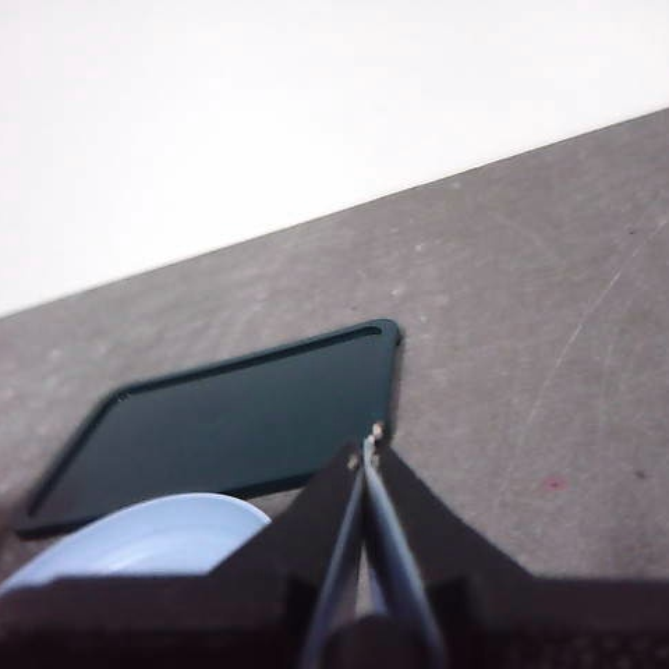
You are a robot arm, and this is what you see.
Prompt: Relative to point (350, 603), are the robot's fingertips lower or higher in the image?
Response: higher

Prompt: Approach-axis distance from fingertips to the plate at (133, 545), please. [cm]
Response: 17.3 cm

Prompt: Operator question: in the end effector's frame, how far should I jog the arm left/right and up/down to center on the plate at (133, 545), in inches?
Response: 5.1 in left, 6.6 in down

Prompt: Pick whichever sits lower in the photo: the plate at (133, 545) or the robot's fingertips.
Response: the plate at (133, 545)

